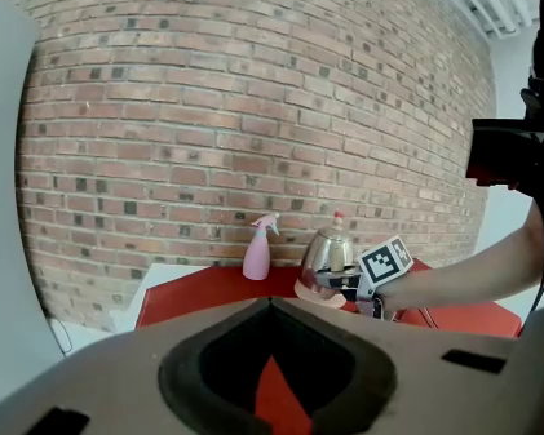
So how far is the brick wall @ (237,70) from pixel (198,209) (mm)? Number only.
=> 443
As seen in the photo, which lies farther from the camera: pixel (213,63) or pixel (324,92)?
=> pixel (324,92)
Now find how far pixel (324,92) is from pixel (283,76). (in mm) Number only.
=> 151
What depth would a depth sensor at the camera report for the brick wall @ (237,70) (mm)? Number only.
=> 487
